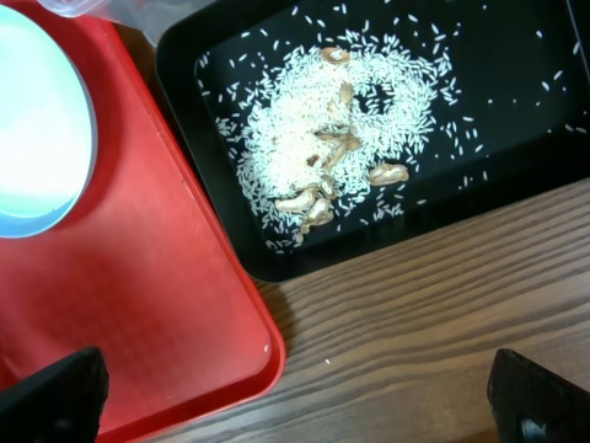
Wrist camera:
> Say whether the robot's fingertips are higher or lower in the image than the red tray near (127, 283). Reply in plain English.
The robot's fingertips are lower in the image.
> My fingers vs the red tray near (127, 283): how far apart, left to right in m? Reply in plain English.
Relative to the jaws, the side-to-side position of the red tray near (127, 283) is 0.151 m left.
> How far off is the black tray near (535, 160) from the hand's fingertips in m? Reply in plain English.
Measured at the fingertips, my distance to the black tray near (535, 160) is 0.253 m.
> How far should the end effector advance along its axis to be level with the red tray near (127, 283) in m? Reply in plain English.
The gripper's remaining advance to be level with the red tray near (127, 283) is 0.223 m.
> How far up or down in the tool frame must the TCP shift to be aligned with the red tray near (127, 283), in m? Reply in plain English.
The gripper's vertical error to the red tray near (127, 283), expressed in its own frame, is 0.125 m down.
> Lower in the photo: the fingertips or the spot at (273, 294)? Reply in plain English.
The fingertips are lower in the photo.
